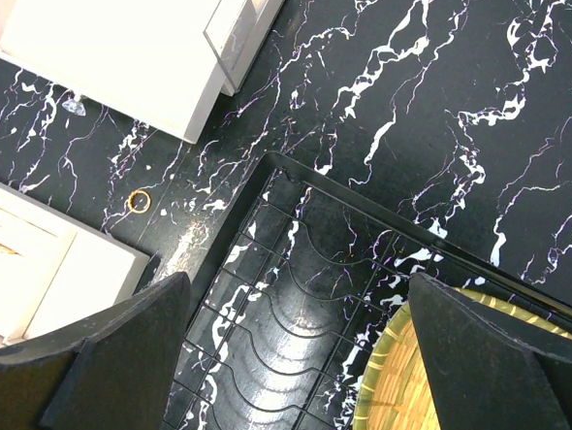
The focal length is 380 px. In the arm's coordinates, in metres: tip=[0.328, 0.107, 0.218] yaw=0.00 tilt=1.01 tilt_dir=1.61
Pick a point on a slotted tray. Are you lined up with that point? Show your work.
Slotted tray: pixel (301, 281)
Going straight down, the gripper lands at: (317, 282)
Error right in the picture ≈ -0.015 m
Error up in the picture ≈ 0.002 m
Picture right, in the arm's axes = (cos(yaw), sin(yaw)) = (cos(0.00), sin(0.00)) = (1.000, 0.000)
Picture up, in the arm's axes = (-sin(yaw), cos(yaw)) = (0.000, 1.000)
Move = error right × picture right + error up × picture up = -0.015 × (1.000, 0.000) + 0.002 × (0.000, 1.000) = (-0.015, 0.002) m
Goal = tip + move = (0.328, 0.107) + (-0.015, 0.002) = (0.313, 0.109) m
Length of the move = √((-0.015)² + 0.002²) = 0.015 m
Lined up (within 0.02 m)? 0.015 < 0.02, so yes
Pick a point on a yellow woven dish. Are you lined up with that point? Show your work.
Yellow woven dish: pixel (397, 426)
Going straight down, the gripper lands at: (317, 282)
Error right in the picture ≈ 0.062 m
Error up in the picture ≈ -0.113 m
Picture right, in the arm's axes = (cos(yaw), sin(yaw)) = (cos(0.00), sin(0.00)) = (1.000, 0.000)
Picture up, in the arm's axes = (-sin(yaw), cos(yaw)) = (0.000, 1.000)
Move = error right × picture right + error up × picture up = 0.062 × (1.000, 0.000) + (-0.113) × (0.000, 1.000) = (0.062, -0.113) m
Goal = tip + move = (0.328, 0.107) + (0.062, -0.113) = (0.390, -0.006) m
Length of the move = √(0.062² + (-0.113)²) = 0.129 m
Lined up (within 0.02 m)? 0.129 ≥ 0.02, so no
